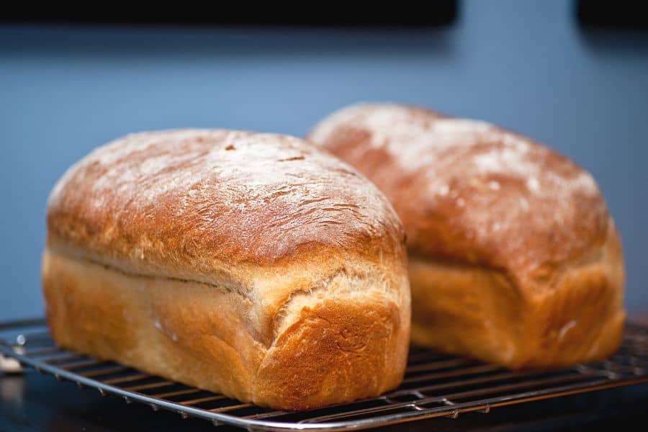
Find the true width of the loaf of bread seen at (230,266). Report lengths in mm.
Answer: It's about 132 mm across.
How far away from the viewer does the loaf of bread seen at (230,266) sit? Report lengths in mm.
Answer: Looks like 687 mm.
